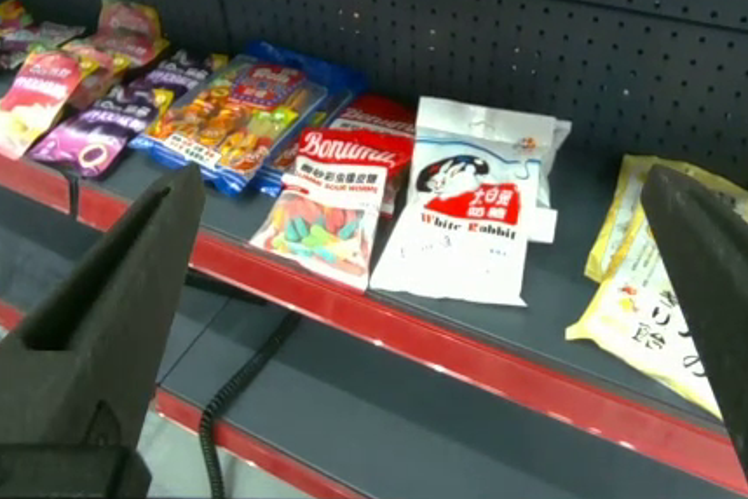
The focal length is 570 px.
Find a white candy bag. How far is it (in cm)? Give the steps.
Position in the image: (454, 255)
Edges: (408, 189), (534, 219)
Size in pixels = sqrt((534 - 408)^2 + (219 - 189)^2) = 130 px
True size ≈ 12.1 cm
Depth = focal length * true size / size in pixels = 570 * 12.1 / 130 = 53.1 cm
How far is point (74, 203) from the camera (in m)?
0.647
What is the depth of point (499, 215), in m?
0.528
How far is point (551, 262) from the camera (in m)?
0.540
